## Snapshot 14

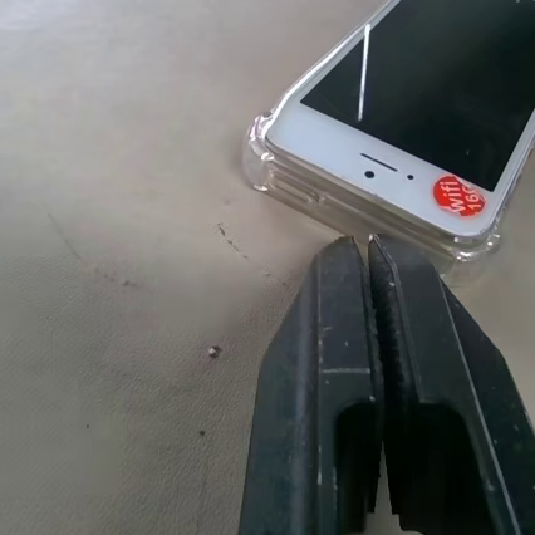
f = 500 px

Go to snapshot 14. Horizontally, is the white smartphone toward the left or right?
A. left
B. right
B. right
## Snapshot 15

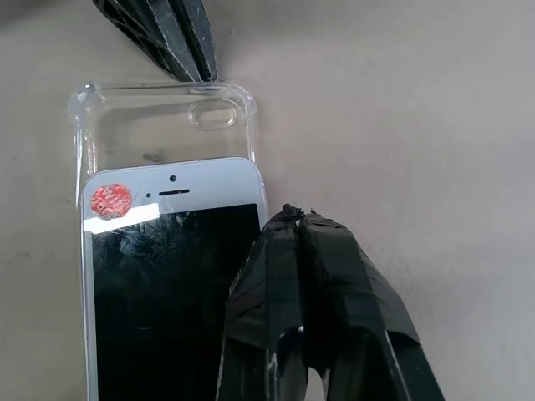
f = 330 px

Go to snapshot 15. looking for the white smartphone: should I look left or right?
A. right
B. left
B. left
